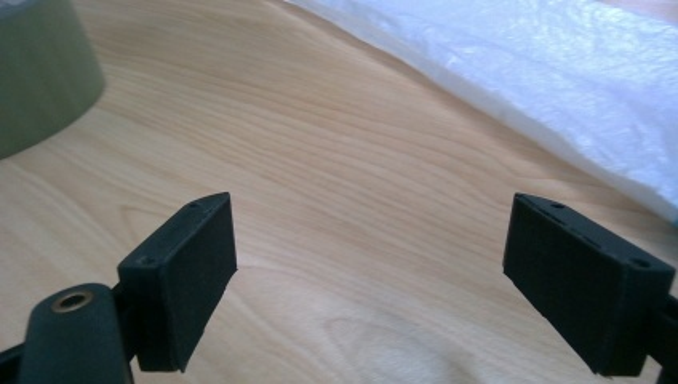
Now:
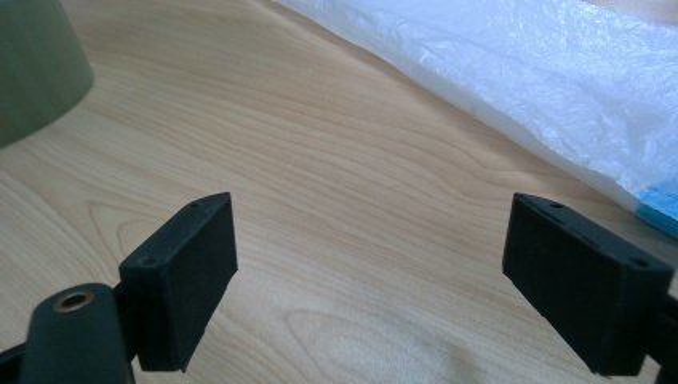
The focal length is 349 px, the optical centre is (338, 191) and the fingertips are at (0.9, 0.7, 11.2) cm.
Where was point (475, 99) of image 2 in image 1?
[505, 105]
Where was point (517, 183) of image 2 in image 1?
[550, 191]
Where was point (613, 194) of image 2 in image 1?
[650, 204]
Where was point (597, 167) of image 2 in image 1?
[635, 176]
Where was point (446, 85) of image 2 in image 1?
[475, 91]
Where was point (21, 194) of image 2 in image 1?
[55, 198]
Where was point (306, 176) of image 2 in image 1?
[336, 182]
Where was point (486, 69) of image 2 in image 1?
[516, 75]
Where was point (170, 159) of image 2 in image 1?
[200, 164]
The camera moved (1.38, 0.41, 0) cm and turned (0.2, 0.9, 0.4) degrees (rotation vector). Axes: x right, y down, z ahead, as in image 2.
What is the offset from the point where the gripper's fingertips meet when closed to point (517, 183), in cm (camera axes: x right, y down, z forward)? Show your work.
Same point in image 1: (550, 191)
Lens distortion: small
Corrected for the turn = (550, 191) rotated by (-0.2, -0.9, -0.4) degrees = (543, 191)
Parallax in x = 543 - 517 = 26 px
Pixels from centre = 543 - 338 = 205 px
Depth = (focal length · move right - pixels from centre · move ahead) / parallax = (349 · 1.38 - 205 · 0) / 26 = (481.62 - 0) / 26 = 481.62 / 26 = 18.5 cm
Right of the camera = (x - centre x) · depth / focal length = (517 - 338) · 18.5 / 349 = 9.5 cm
Down from the camera = (y - centre y) · depth / focal length = (183 - 191) · 18.5 / 349 = -0.4 cm
Offset = (right, down, depth) - fingertips = (9.5, -0.4, 18.5) - (0.9, 0.7, 11.2) = (8.6, -1.1, 7.3) cm
Would closing now pinch that exact spot? no
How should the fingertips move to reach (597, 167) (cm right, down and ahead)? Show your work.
Same point in image 1: (635, 176)
Lens distortion: small
Corrected for the turn = (635, 176) rotated by (-0.2, -0.9, -0.4) degrees = (626, 175)
Parallax in x = 626 - 597 = 29 px
Pixels from centre = 626 - 338 = 288 px
Depth = (focal length · move right - pixels from centre · move ahead) / parallax = (349 · 1.38 - 288 · 0) / 29 = (481.62 - 0) / 29 = 481.62 / 29 = 16.6 cm
Right of the camera ≈ 12.5 cm
Down from the camera ≈ -1.2 cm
Offset = (right, down, depth) - fingertips = (12.5, -1.2, 16.6) - (0.9, 0.7, 11.2) = (11.6, -1.9, 5.4) cm
Would closing now pinch that exact spot? no
